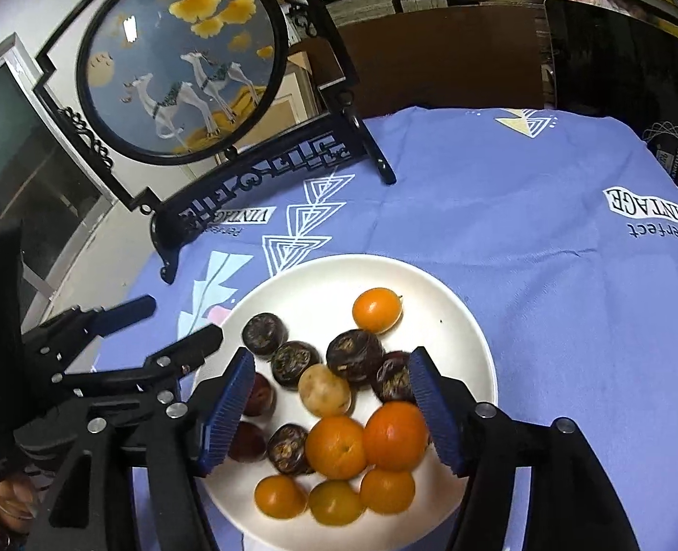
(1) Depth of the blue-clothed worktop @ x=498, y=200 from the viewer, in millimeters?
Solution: 281 millimeters
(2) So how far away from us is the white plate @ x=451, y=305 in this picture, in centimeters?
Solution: 20.7 centimeters
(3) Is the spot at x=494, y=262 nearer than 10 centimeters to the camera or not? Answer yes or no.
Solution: No
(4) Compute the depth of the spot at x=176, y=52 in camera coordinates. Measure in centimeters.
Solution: 24.2 centimeters
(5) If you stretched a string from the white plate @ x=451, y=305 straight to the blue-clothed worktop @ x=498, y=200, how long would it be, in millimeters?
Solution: 156 millimeters
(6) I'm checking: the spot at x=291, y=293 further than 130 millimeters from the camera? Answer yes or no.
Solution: Yes
